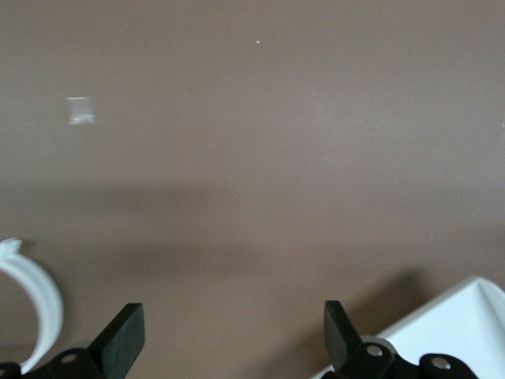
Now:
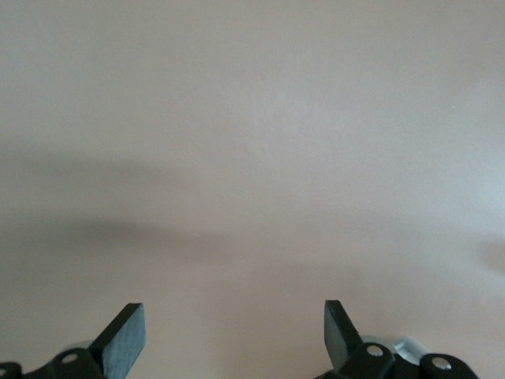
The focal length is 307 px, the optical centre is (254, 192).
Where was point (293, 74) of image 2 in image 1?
[335, 134]
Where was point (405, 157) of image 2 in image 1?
[463, 183]
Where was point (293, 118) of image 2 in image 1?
[343, 172]
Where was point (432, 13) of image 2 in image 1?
[461, 41]
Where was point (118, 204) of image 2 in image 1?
[204, 277]
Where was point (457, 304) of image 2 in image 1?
out of view
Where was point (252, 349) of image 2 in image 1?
out of view
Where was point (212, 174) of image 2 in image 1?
[279, 237]
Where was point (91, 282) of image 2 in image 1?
[193, 346]
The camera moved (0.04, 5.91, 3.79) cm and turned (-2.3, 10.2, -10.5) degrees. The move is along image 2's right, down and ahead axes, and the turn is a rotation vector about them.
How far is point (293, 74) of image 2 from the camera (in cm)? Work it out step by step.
Same point in image 1: (335, 134)
Lens distortion: small
With the camera's turn undone = (335, 134) rotated by (2.3, -10.2, 10.5) degrees = (289, 134)
Parallax in y = 134 − 74 = 60 px
Pixels from centre = 134 − 192 = -58 px
Depth = (focal length × move down − pixels from centre × move ahead) ÷ parallax = (307 × 5.91 − (-58) × 3.79) ÷ 60 = (1814.37 − (-219.82)) ÷ 60 = 2034.19 ÷ 60 = 33.9 cm
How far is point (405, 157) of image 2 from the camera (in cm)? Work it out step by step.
Same point in image 1: (463, 183)
Lens distortion: small
With the camera's turn undone = (463, 183) rotated by (2.3, -10.2, 10.5) degrees = (391, 202)
Parallax in y = 202 − 157 = 45 px
Pixels from centre = 202 − 192 = 10 px
Depth = (focal length × move down − pixels from centre × move ahead) ÷ parallax = (307 × 5.91 − 10 × 3.79) ÷ 45 = (1814.37 − 37.9) ÷ 45 = 1776.47 ÷ 45 = 39.5 cm
